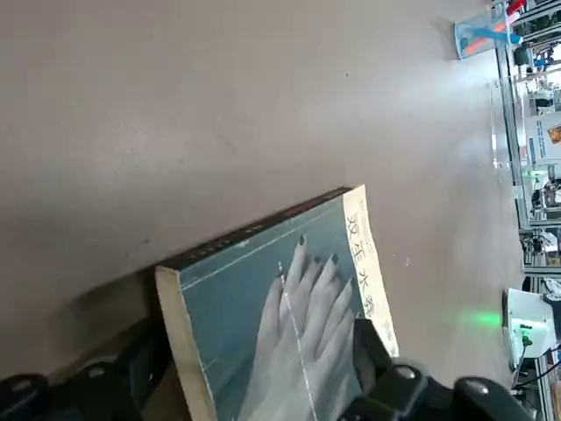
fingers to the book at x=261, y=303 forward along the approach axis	0.9 centimetres.
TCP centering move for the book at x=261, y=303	Left: 0.2 centimetres; up: 0.8 centimetres.
